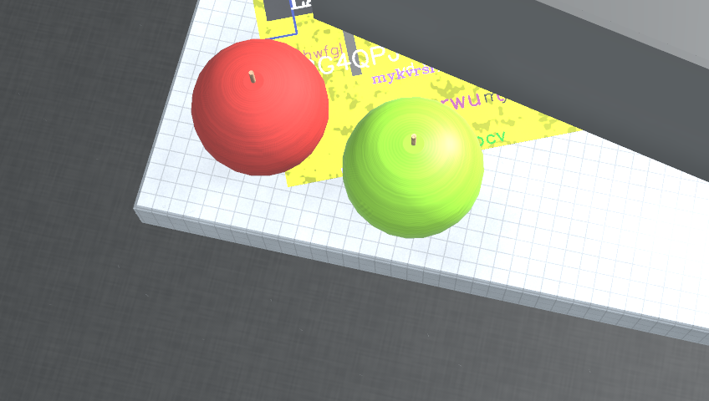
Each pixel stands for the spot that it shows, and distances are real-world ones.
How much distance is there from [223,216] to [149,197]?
44 mm

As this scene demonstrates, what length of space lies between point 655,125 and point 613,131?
33mm

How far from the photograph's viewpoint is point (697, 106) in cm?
59.9

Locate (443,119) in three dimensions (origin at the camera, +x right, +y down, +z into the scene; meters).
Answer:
(0.046, -0.042, 0.619)

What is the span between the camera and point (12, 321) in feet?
4.93

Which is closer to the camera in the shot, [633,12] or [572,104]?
[572,104]

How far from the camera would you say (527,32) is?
0.61 metres

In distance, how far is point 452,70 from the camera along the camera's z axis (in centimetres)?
69.0

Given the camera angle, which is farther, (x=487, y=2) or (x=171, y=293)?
(x=171, y=293)

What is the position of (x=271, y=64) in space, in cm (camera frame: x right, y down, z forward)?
(-4.4, -7.1, 62.9)

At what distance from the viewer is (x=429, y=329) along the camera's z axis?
1482 mm

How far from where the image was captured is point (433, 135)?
611mm

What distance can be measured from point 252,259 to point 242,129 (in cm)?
90.6

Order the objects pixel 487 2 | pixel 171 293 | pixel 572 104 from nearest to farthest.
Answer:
pixel 487 2 < pixel 572 104 < pixel 171 293

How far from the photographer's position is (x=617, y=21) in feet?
2.30

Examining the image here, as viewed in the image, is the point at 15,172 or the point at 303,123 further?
the point at 15,172

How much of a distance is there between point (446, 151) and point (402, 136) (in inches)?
0.92

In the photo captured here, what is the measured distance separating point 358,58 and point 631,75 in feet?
0.56

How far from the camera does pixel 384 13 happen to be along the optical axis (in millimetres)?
665

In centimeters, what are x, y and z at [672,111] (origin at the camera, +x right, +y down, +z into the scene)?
(16.4, -4.6, 61.6)

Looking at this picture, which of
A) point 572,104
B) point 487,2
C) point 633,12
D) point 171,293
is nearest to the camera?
point 487,2

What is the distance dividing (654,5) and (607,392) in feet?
2.73

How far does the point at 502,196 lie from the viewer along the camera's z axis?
2.206ft
